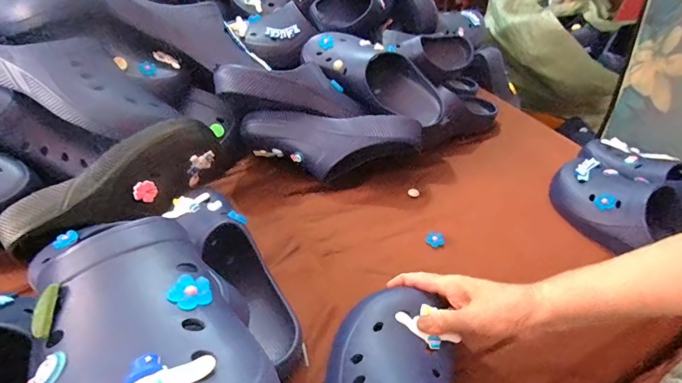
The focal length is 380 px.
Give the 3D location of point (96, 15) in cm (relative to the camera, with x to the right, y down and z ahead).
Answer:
(-35.5, -25.6, 54.9)

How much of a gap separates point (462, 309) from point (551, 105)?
3.700 feet

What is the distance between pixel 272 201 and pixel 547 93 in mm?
1037

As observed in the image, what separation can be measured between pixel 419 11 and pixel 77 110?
2.324 feet

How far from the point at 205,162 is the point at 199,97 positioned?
0.175 meters

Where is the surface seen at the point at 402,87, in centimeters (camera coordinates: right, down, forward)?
(10.8, -18.2, 66.2)

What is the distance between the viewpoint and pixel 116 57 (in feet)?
1.880

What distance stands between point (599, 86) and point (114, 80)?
118.5 centimetres

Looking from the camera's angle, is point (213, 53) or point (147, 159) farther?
point (213, 53)

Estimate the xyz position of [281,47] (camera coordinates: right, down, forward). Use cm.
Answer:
(-11.5, -27.7, 72.5)

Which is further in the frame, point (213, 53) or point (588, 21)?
point (588, 21)

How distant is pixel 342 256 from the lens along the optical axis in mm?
509

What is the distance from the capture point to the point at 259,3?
780 millimetres

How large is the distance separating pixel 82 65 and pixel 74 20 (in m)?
0.094

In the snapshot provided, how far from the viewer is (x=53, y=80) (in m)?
0.487

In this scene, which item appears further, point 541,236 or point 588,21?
point 588,21

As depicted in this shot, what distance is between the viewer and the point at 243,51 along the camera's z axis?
2.149ft

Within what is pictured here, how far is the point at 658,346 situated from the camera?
45.1 cm

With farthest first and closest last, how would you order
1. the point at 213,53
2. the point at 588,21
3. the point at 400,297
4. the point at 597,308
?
the point at 588,21, the point at 213,53, the point at 400,297, the point at 597,308

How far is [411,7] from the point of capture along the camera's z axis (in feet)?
2.816

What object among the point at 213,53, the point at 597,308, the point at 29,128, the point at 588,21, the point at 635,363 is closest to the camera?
the point at 597,308

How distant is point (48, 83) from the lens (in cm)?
48.6

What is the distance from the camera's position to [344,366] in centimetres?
34.6
